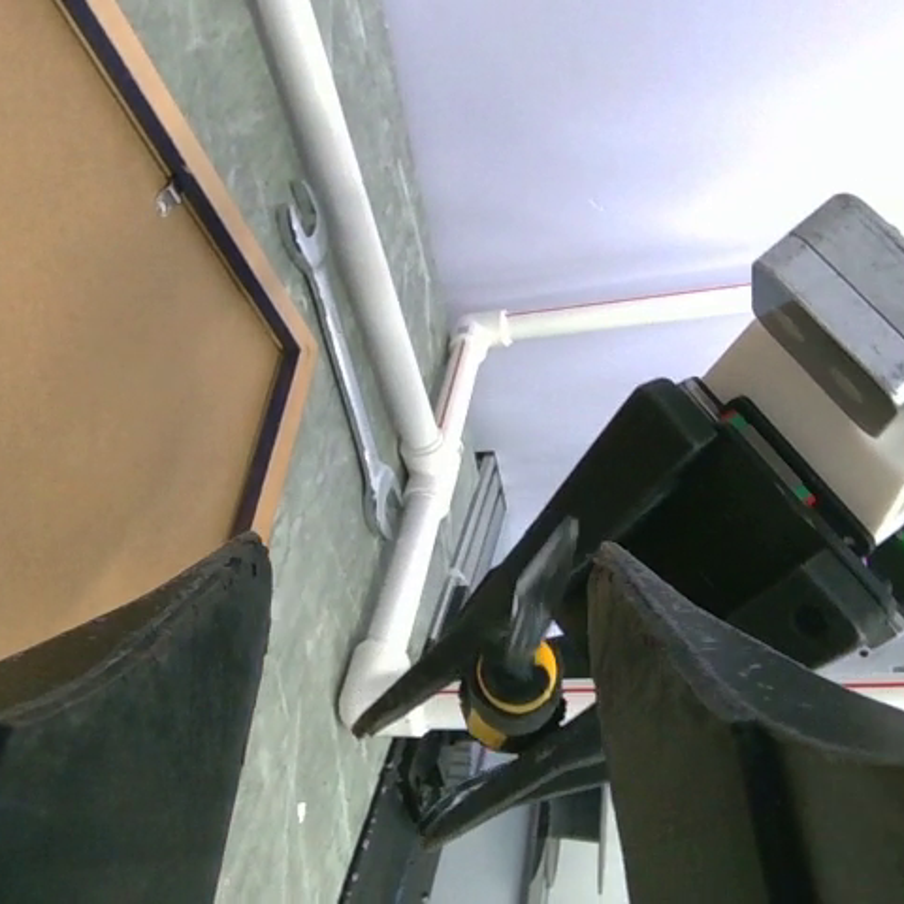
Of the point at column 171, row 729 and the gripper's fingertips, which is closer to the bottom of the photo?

the point at column 171, row 729

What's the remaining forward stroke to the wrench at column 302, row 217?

0.299 metres

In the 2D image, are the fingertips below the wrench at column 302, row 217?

yes

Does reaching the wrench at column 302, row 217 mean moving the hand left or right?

left

